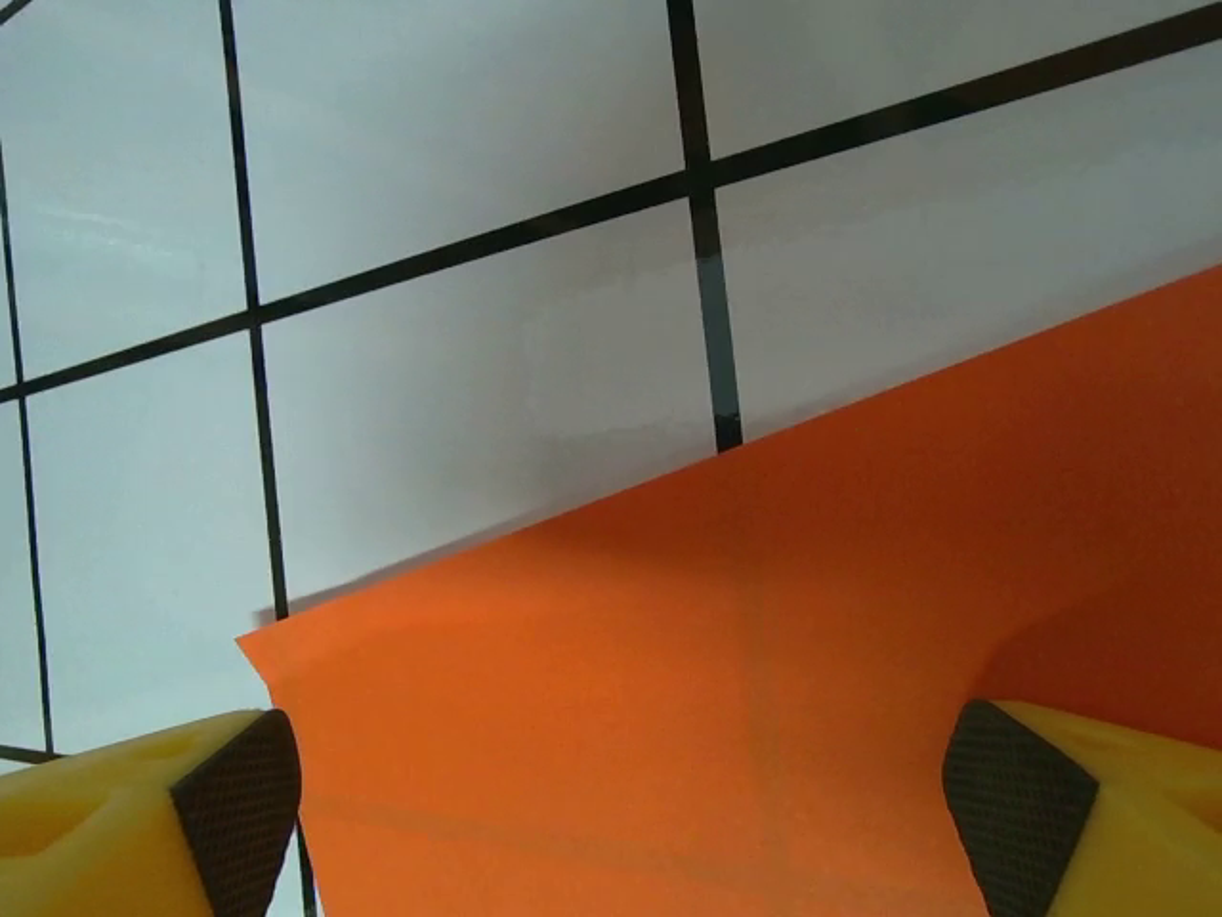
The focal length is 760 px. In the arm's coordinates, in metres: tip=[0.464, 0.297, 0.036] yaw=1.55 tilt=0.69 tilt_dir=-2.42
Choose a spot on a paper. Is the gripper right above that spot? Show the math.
Paper: at (762, 707)
Where the gripper would land: (693, 703)
Error right in the picture ≈ 0.010 m
Error up in the picture ≈ 0.000 m
Picture right, in the arm's axes = (cos(yaw), sin(yaw)) = (cos(1.55), sin(1.55)) = (0.021, 1.000)
Picture up, in the arm's axes = (-sin(yaw), cos(yaw)) = (-1.000, 0.021)
Move = error right × picture right + error up × picture up = 0.010 × (0.021, 1.000) + 0.000 × (-1.000, 0.021) = (0.000, 0.010) m
New position = tip + move = (0.464, 0.297) + (0.000, 0.010) = (0.464, 0.307) m
Length of the move = √(0.000² + 0.010²) = 0.010 m
Lined up (within 0.02 m)? 0.010 < 0.02, so yes
